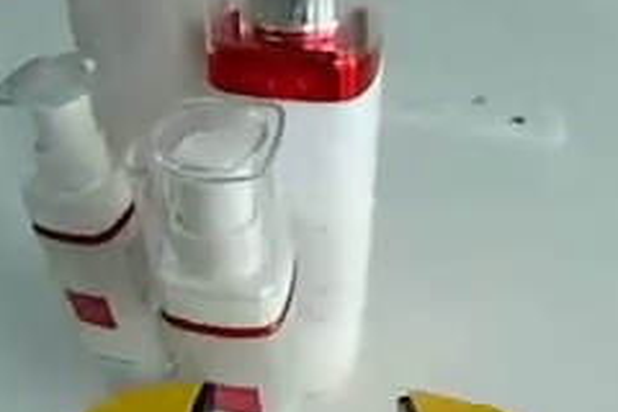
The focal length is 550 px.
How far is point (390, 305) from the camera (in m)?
0.213
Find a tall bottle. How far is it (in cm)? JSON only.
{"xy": [292, 11], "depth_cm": 11.3}
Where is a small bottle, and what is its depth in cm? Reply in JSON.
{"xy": [222, 251], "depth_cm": 10.4}
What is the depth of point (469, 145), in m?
0.311
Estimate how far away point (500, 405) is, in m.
0.169
